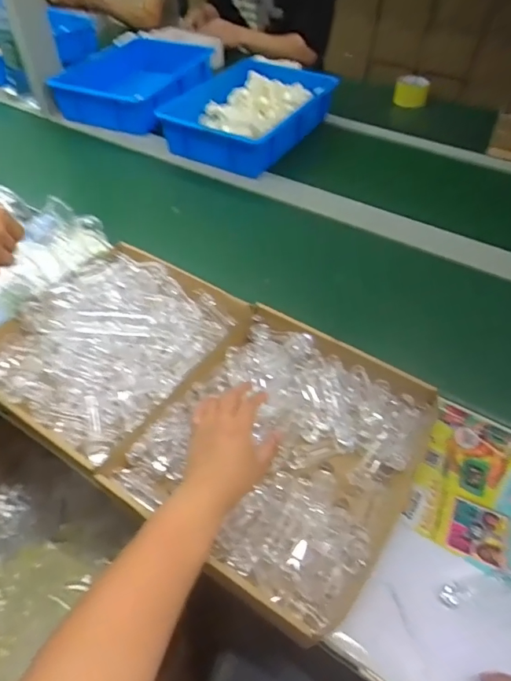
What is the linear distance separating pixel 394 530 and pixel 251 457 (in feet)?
0.604

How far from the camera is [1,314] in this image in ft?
2.110

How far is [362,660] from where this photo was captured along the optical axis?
0.431 meters

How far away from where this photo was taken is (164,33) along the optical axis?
60.36 inches

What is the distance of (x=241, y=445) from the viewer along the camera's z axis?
0.470 metres

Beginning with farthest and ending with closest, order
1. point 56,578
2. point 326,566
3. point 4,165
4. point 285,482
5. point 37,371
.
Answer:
point 4,165 → point 56,578 → point 37,371 → point 285,482 → point 326,566

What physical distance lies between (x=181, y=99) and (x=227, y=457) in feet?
3.285

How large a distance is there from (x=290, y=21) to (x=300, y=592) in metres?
1.722

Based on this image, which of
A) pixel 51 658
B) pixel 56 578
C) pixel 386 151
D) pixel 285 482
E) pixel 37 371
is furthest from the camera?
pixel 386 151

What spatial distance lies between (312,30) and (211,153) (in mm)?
809

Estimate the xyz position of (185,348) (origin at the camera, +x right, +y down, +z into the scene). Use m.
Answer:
(-0.096, 0.011, 0.620)

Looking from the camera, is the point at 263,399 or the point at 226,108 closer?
the point at 263,399

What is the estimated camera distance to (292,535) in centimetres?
48.4

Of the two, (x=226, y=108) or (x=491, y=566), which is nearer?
(x=491, y=566)

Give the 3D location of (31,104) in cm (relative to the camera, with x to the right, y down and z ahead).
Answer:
(-59.4, -62.3, 120.9)

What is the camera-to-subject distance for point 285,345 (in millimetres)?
614

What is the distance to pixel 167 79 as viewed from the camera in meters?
1.195

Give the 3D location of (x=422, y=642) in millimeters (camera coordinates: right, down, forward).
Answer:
(165, 298, 452)

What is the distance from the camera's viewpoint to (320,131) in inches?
51.53

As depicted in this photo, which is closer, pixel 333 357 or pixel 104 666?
pixel 104 666

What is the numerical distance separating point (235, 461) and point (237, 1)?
1.757 m

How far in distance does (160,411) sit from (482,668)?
0.418m

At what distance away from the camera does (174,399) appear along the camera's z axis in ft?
1.889
